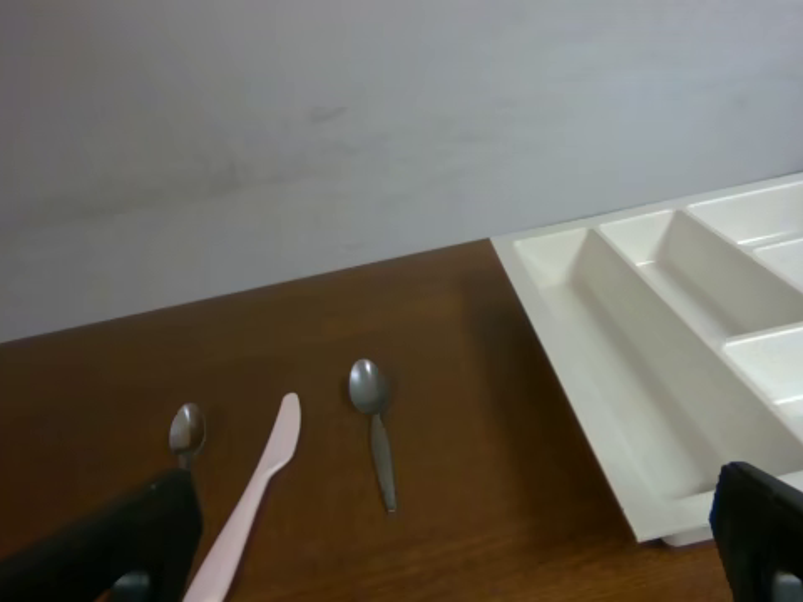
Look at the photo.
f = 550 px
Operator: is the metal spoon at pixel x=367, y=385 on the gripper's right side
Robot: no
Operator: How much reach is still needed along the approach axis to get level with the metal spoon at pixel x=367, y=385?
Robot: around 25.9 centimetres
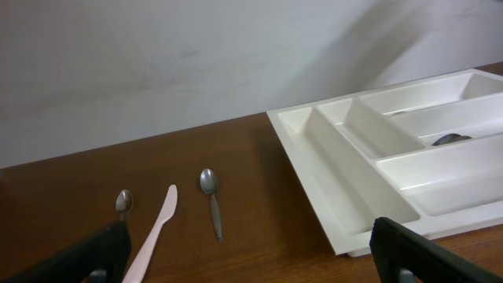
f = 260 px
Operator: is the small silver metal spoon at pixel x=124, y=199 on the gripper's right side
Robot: no
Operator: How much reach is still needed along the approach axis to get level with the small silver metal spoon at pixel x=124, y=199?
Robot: around 24.7 centimetres
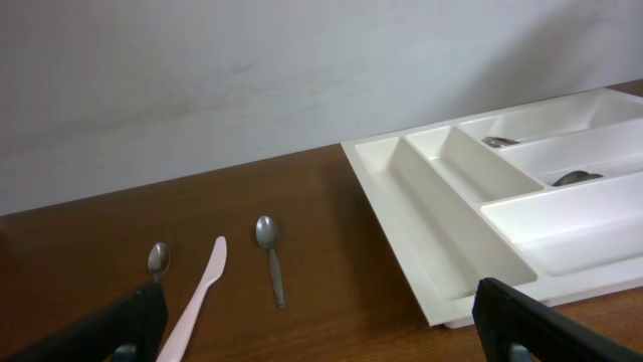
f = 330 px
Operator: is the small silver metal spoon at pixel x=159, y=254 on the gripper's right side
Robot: no
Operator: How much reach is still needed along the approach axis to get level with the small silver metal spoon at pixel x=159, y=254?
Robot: around 25.0 centimetres
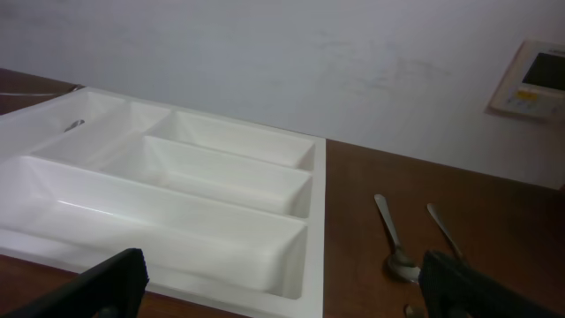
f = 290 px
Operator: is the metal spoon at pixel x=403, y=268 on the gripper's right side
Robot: yes
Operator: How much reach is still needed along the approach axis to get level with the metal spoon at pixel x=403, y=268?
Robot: around 17.0 centimetres
